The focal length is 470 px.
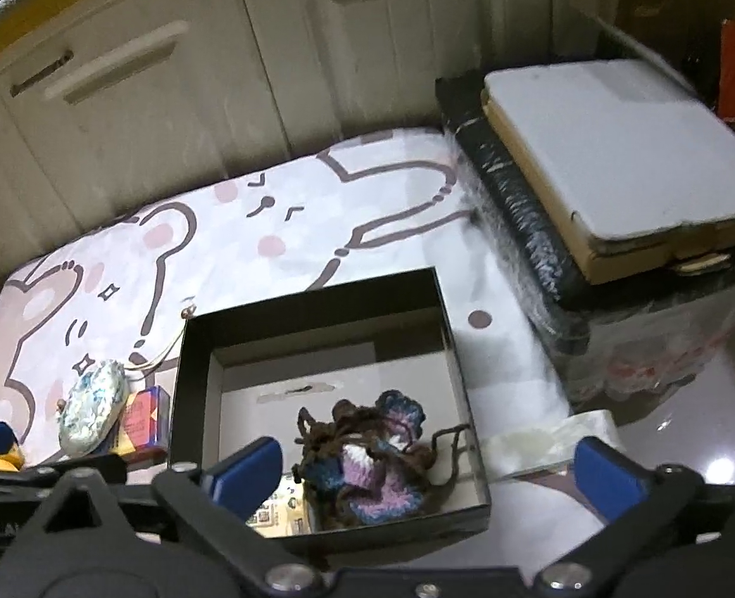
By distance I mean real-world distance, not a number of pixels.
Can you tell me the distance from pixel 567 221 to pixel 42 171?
2.191ft

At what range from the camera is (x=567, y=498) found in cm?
27.8

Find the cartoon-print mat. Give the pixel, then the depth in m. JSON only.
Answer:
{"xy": [271, 216], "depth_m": 0.528}

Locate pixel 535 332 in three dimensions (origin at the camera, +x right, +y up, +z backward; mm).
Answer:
(137, -27, -368)

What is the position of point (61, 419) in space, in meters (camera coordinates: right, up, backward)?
(-0.287, -0.104, -0.359)

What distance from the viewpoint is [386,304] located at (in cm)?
36.5

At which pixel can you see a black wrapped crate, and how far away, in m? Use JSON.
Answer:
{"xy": [524, 241], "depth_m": 0.339}

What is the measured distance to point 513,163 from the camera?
38.2 centimetres

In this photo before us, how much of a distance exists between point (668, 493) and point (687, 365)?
0.413 m

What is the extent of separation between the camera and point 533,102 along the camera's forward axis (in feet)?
1.206

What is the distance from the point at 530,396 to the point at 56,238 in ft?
2.325

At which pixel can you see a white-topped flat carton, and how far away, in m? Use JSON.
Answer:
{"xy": [632, 152], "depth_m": 0.302}

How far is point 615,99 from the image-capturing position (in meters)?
0.352

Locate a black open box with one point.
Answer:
[461, 368]

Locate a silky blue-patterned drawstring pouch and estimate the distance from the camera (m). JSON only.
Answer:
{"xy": [94, 406], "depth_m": 0.357}

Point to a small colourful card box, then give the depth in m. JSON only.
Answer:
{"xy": [144, 415], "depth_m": 0.367}

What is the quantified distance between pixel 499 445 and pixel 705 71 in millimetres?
588

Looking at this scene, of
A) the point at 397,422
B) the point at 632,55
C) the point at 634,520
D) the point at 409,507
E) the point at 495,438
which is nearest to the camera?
the point at 634,520

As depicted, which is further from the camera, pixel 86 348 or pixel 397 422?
pixel 86 348

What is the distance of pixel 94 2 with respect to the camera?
1.252 feet

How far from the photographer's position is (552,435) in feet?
1.004

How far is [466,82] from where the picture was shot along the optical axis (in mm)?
495

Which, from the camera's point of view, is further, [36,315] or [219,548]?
[36,315]
